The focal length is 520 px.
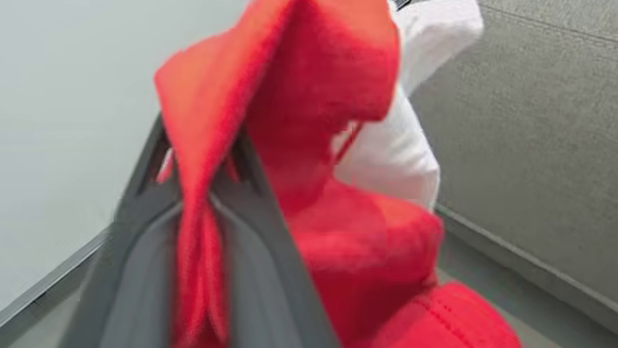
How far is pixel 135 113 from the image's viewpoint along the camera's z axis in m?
0.57

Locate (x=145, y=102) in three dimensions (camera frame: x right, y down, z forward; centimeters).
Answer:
(-18.5, -8.1, 57.3)

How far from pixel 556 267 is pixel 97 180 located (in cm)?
45.5

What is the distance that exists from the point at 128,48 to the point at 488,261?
1.549ft

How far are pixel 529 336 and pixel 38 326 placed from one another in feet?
1.83

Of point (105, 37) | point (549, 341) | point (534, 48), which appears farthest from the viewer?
point (549, 341)

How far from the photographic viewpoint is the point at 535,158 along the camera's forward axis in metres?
0.45

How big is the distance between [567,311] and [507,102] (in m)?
0.29

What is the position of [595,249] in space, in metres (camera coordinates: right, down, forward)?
(0.215, 0.054, 0.465)

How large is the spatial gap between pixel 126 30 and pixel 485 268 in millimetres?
481

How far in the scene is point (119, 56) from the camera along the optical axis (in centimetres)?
51.8

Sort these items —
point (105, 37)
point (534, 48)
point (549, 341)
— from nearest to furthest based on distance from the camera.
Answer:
1. point (534, 48)
2. point (105, 37)
3. point (549, 341)

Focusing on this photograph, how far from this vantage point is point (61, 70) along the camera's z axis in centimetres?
47.1

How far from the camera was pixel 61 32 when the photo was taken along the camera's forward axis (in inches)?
17.76

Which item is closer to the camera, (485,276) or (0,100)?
(0,100)

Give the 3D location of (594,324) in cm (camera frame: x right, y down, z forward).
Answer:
(27.8, 14.5, 61.4)

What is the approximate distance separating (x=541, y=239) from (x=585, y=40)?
0.18m

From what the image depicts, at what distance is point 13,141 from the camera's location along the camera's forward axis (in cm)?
46.7

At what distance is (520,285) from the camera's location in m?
0.64

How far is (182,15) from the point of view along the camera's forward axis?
0.56 meters

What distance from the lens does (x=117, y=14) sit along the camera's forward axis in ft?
1.61

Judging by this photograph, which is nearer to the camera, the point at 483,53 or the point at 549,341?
the point at 483,53
